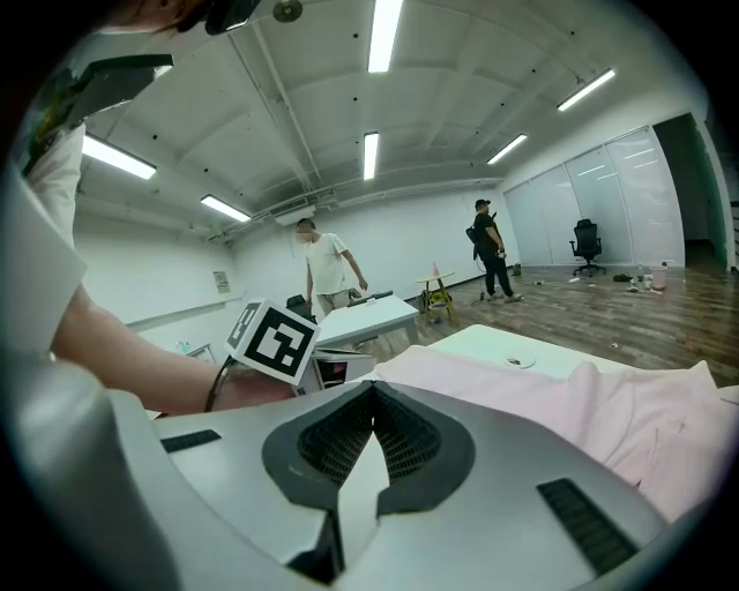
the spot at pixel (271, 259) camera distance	13.6 ft
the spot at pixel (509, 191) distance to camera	12.5 ft
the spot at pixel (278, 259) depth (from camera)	13.6 ft
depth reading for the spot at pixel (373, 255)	13.9 ft
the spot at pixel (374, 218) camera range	13.7 ft
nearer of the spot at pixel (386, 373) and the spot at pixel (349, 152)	The spot at pixel (386, 373)
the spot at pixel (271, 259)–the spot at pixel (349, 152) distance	10.4 ft
